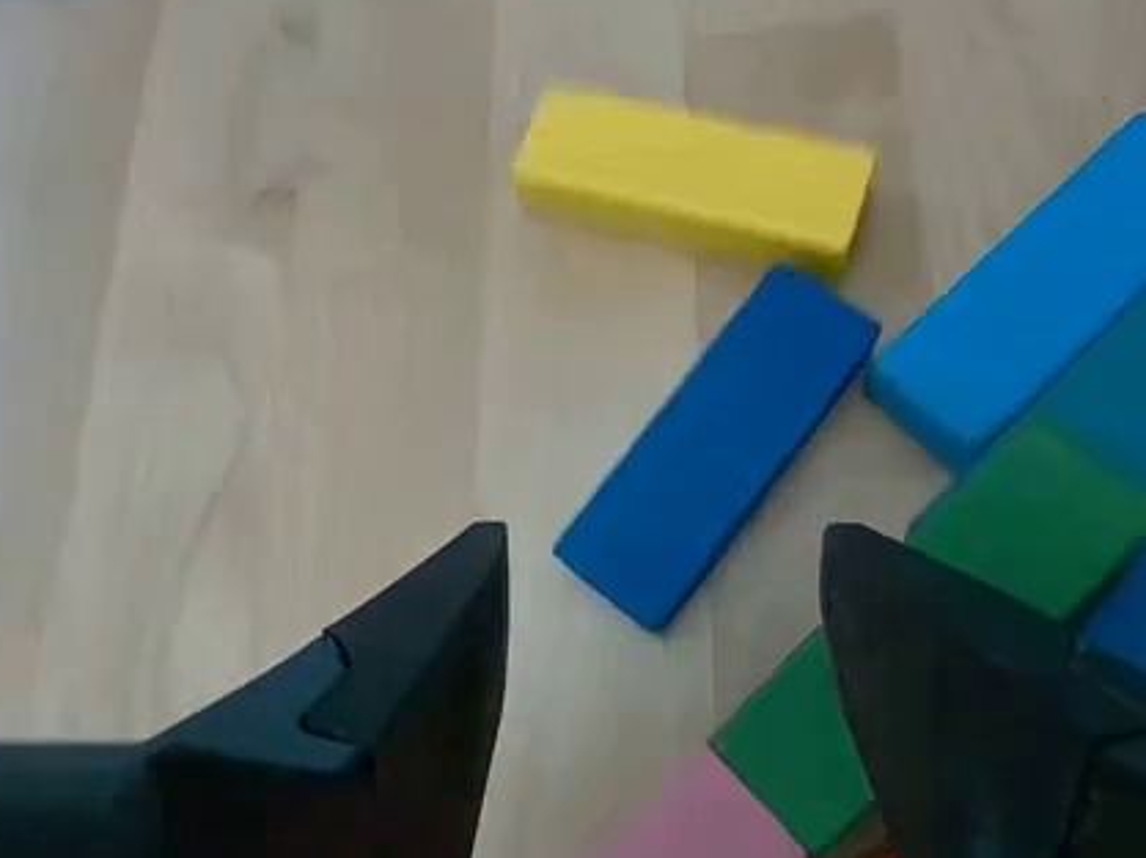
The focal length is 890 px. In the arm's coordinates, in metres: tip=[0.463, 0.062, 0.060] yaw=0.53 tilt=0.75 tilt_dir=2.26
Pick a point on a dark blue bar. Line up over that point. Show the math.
Dark blue bar: at (718, 449)
Going straight down, the gripper lands at: (686, 650)
Offset right in the picture ≈ 0.009 m
Offset up in the picture ≈ 0.034 m
Picture right, in the arm's axes = (cos(yaw), sin(yaw)) = (cos(0.53), sin(0.53)) = (0.863, 0.506)
Picture up, in the arm's axes = (-sin(yaw), cos(yaw)) = (-0.506, 0.863)
Move = offset right · picture right + offset up · picture up = 0.009 · (0.863, 0.506) + 0.034 · (-0.506, 0.863) = (-0.009, 0.034) m
New position = tip + move = (0.463, 0.062) + (-0.009, 0.034) = (0.454, 0.096) m
Length of the move = √((-0.009)² + 0.034²) = 0.035 m
Lined up before moving (within 0.02 m)? 0.035 ≥ 0.02, so no
